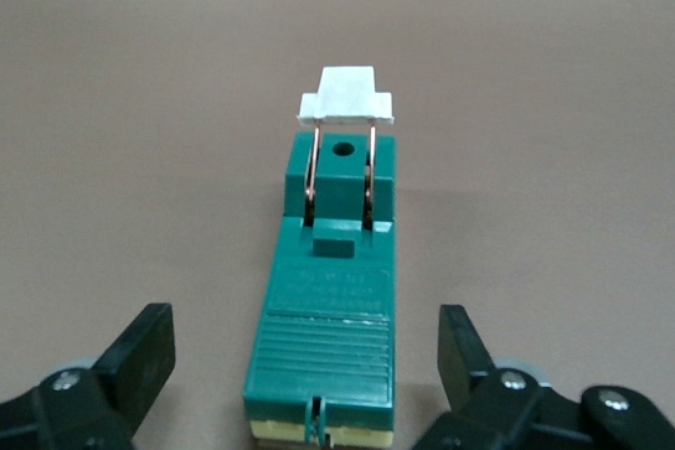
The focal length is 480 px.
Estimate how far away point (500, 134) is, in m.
0.27
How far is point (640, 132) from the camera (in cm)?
27.6
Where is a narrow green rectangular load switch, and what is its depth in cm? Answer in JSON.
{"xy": [319, 388], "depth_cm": 13.5}
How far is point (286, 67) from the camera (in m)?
0.33
